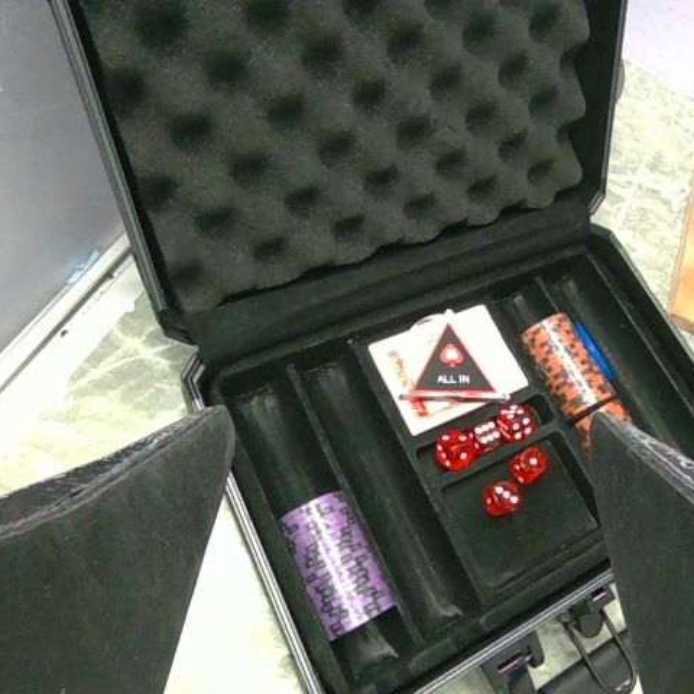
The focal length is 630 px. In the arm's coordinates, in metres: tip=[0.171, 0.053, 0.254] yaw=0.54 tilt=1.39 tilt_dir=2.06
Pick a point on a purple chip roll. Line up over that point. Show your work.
Purple chip roll: at (321, 531)
Spot straight below the gripper: (312, 561)
Gap right in the picture ~ 0.003 m
Gap up in the picture ~ 0.015 m
Picture right, in the arm's axes = (cos(yaw), sin(yaw)) = (cos(0.54), sin(0.54)) = (0.858, 0.514)
Picture up, in the arm's axes = (-sin(yaw), cos(yaw)) = (-0.514, 0.858)
Move = gap right * picture right + gap up * picture up = 0.003 * (0.858, 0.514) + 0.015 * (-0.514, 0.858) = (-0.005, 0.014) m
Target = tip + move = (0.171, 0.053) + (-0.005, 0.014) = (0.166, 0.067) m
Distance to move = sqrt((-0.005)**2 + 0.014**2) = 0.015 m
Lined up before the move (within 0.02 m)? 0.015 < 0.02, so yes
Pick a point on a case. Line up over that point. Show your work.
Case: at (356, 143)
Spot straight below the gripper: (312, 561)
Gap right in the picture ~ -0.006 m (measured parallel to the ground, though from here the point appears right of the landing spot)
Gap up in the picture ~ 0.219 m
Picture right, in the arm's axes = (cos(yaw), sin(yaw)) = (cos(0.54), sin(0.54)) = (0.858, 0.514)
Picture up, in the arm's axes = (-sin(yaw), cos(yaw)) = (-0.514, 0.858)
Move = gap right * picture right + gap up * picture up = -0.006 * (0.858, 0.514) + 0.219 * (-0.514, 0.858) = (-0.118, 0.185) m
Target = tip + move = (0.171, 0.053) + (-0.118, 0.185) = (0.053, 0.238) m
Distance to move = sqrt((-0.118)**2 + 0.185**2) = 0.219 m
Lined up before the move (within 0.02 m)? 0.219 >= 0.02, so no
